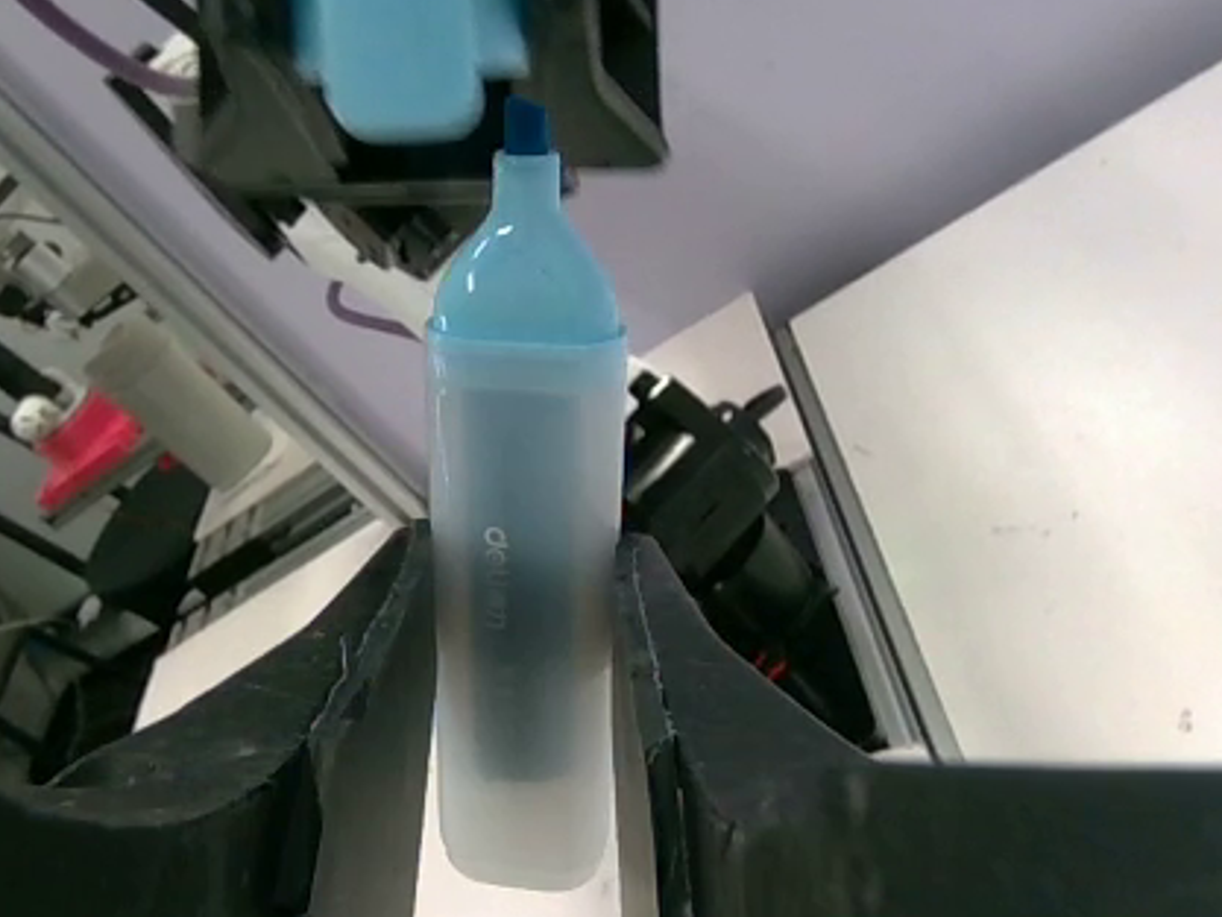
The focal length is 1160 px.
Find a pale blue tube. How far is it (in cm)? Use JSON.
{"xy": [528, 355], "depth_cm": 13.0}
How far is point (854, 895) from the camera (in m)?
0.034
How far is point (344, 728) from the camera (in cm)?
8.4
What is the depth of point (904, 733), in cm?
49.5
